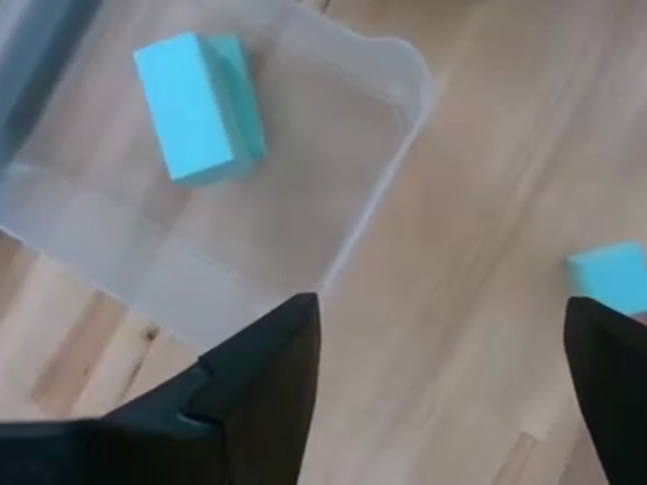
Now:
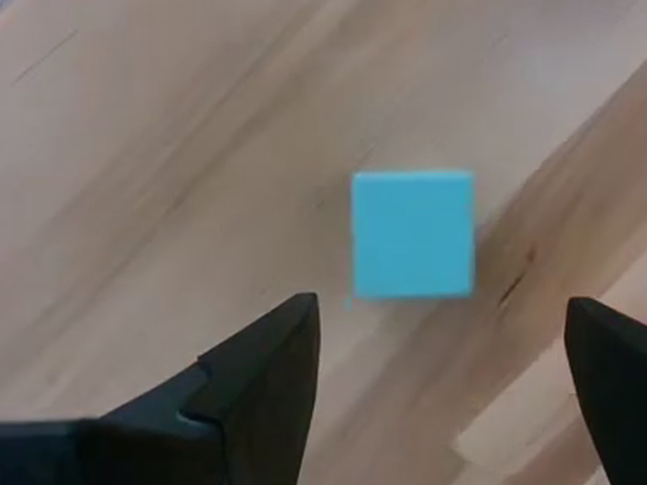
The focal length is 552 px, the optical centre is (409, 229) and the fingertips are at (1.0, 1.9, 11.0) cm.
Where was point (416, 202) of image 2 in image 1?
[616, 265]
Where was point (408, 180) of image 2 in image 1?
[608, 255]
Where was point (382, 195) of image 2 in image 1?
[596, 266]
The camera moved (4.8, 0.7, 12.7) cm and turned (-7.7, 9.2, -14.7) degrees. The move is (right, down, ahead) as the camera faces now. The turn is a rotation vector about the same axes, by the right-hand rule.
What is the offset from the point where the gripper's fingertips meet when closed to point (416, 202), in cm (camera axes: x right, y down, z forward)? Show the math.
Same point in image 1: (616, 265)
Lens distortion: small
With the camera's turn undone = (616, 265) rotated by (7.7, -9.2, 14.7) degrees = (514, 229)
Parallax in x = 514 - 416 = 98 px
Pixels from centre = 514 - 409 = 105 px
Depth = (focal length * move right - pixels from centre * move ahead) / parallax = (552 * 4.8 - 105 * 12.7) / 98 = (2649.6 - 1333.5) / 98 = 1316.1 / 98 = 13.4 cm
Right of the camera = (x - centre x) * depth / focal length = (416 - 409) * 13.4 / 552 = 0.2 cm
Down from the camera = (y - centre y) * depth / focal length = (202 - 229) * 13.4 / 552 = -0.7 cm
From the fingertips = (right, down, depth) - fingertips = (0.2, -0.7, 13.4) - (1.0, 1.9, 11.0) = (-0.8, -2.6, 2.4) cm
Between the fingers? no
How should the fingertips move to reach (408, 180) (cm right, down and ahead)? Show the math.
Same point in image 1: (608, 255)
Lens distortion: small
With the camera's turn undone = (608, 255) rotated by (7.7, -9.2, 14.7) degrees = (510, 218)
Parallax in x = 510 - 408 = 102 px
Pixels from centre = 510 - 409 = 101 px
Depth = (focal length * move right - pixels from centre * move ahead) / parallax = (552 * 4.8 - 101 * 12.7) / 102 = (2649.6 - 1282.7) / 102 = 1366.9 / 102 = 13.4 cm
Right of the camera = (x - centre x) * depth / focal length = (408 - 409) * 13.4 / 552 = 0.0 cm
Down from the camera = (y - centre y) * depth / focal length = (180 - 229) * 13.4 / 552 = -1.2 cm
From the fingertips = (right, down, depth) - fingertips = (0.0, -1.2, 13.4) - (1.0, 1.9, 11.0) = (-1.0, -3.1, 2.4) cm
Between the fingers? no
